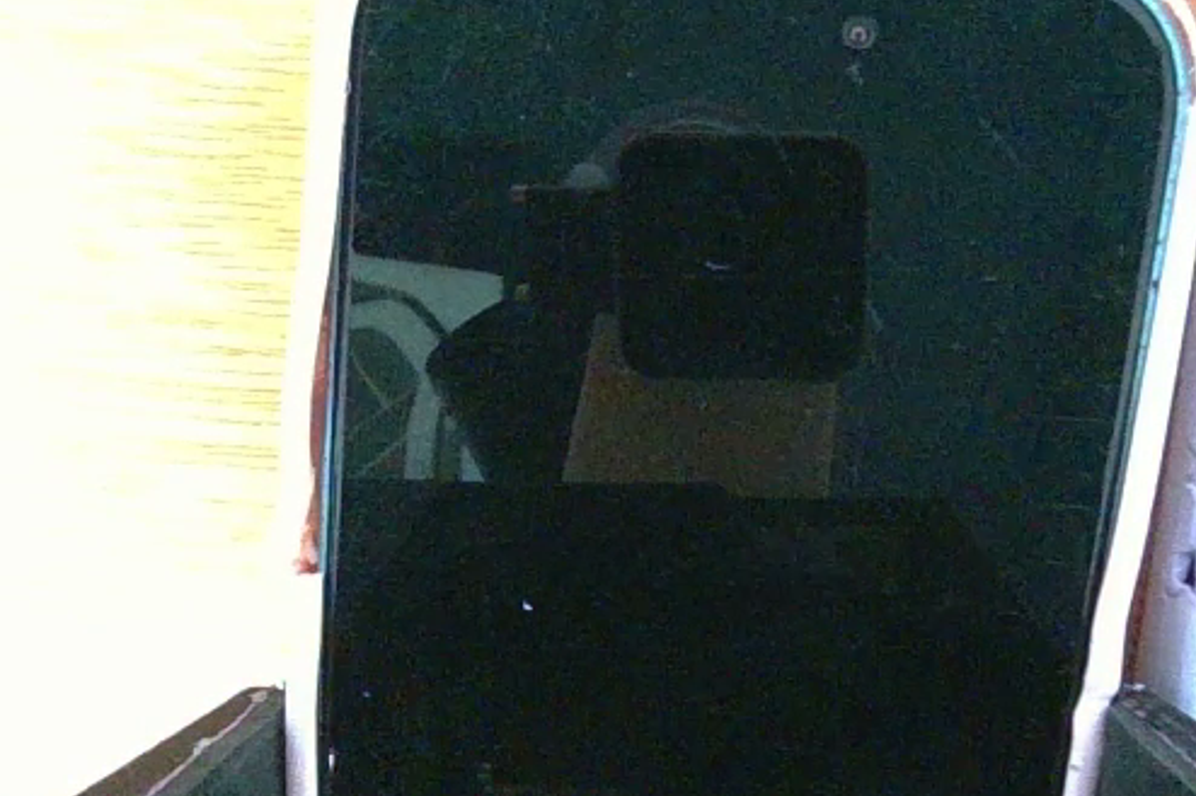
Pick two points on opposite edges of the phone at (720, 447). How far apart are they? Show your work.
True size ~ 7.9 cm
Endpoints: (293, 410), (1154, 486)
Apparent size = sqrt((1154 - 293)**2 + (486 - 410)**2) = 864 px
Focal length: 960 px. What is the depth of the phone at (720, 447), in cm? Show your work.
Depth = focal length * true size / apparent size = 960 * 7.9 / 864 = 8.8 cm
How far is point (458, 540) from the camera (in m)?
0.09
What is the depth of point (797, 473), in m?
0.09
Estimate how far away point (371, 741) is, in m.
0.09
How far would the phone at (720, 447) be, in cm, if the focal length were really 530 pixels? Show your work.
Depth = focal length * true size / apparent size = 530 * 7.9 / 864 = 4.8 cm
